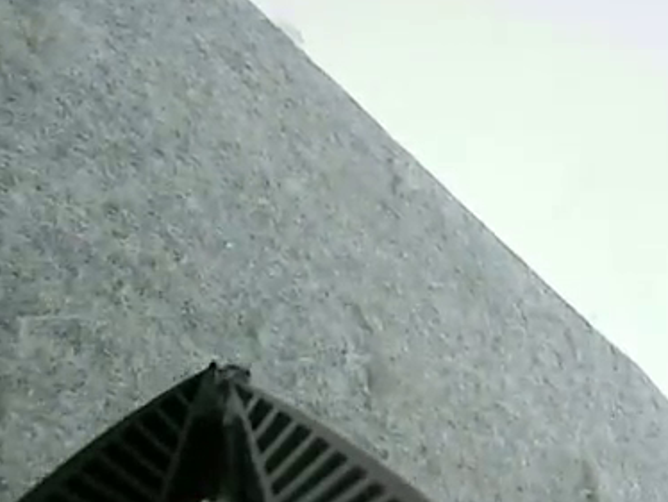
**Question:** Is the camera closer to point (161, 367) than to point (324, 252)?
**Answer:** Yes

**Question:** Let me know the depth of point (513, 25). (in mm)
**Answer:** About 448 millimeters

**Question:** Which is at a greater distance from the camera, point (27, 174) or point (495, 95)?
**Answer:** Point (495, 95)

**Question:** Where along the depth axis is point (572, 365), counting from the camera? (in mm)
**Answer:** About 511 millimeters

